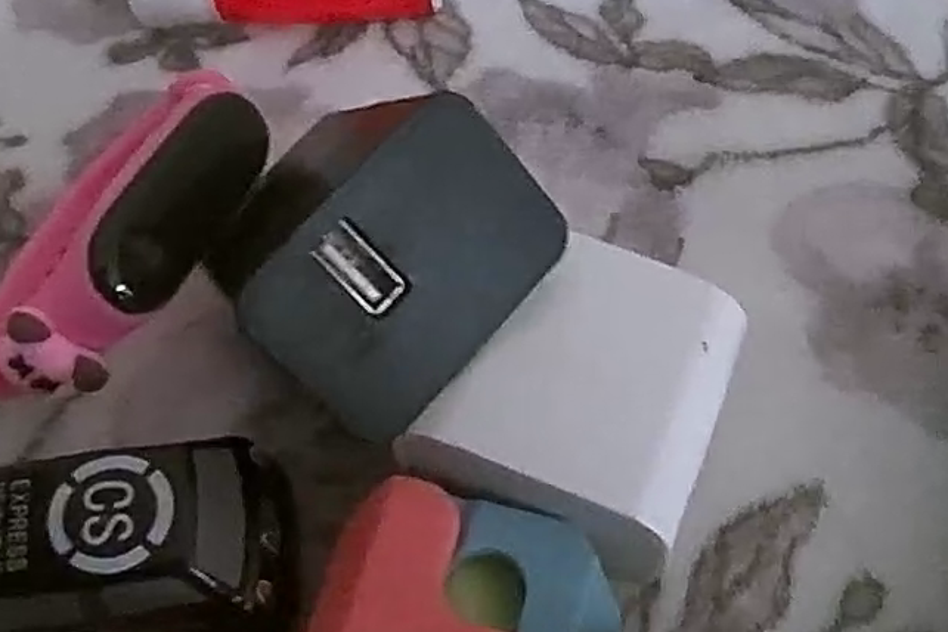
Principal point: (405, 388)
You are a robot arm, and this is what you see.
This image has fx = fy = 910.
What is the camera-relative position of the black toy car, in cm, with the axes x right, y down, z forward? [-3.8, 1.6, 11.7]
